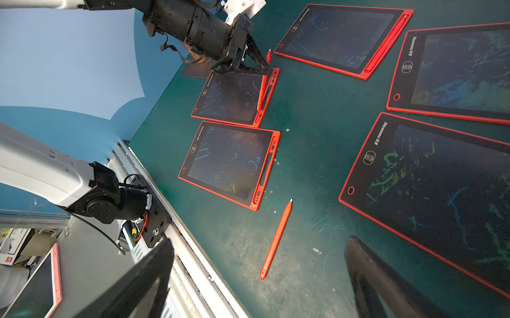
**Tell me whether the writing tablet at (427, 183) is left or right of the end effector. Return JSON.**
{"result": "right"}

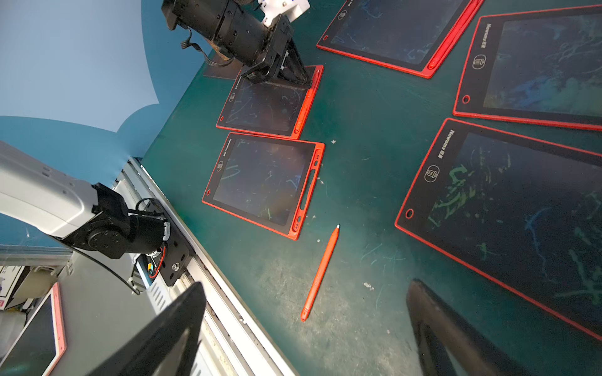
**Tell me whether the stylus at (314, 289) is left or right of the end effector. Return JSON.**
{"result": "right"}

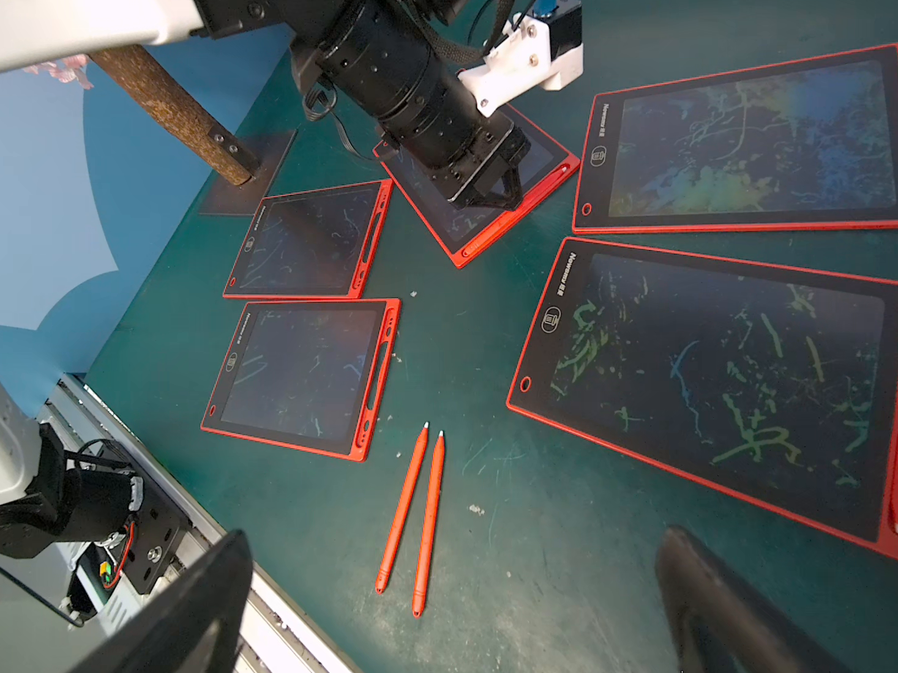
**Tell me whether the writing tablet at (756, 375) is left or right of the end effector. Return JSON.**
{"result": "right"}

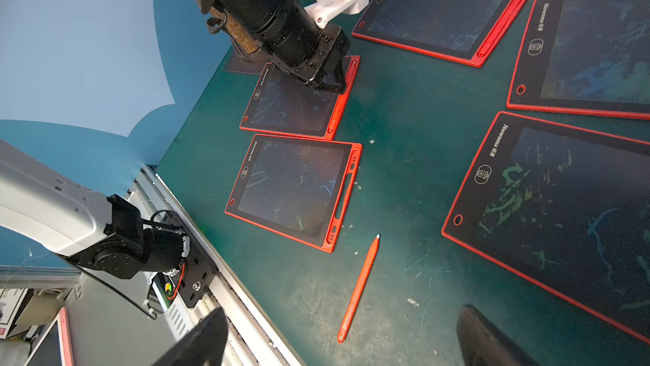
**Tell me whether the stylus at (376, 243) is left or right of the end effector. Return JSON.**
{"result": "right"}

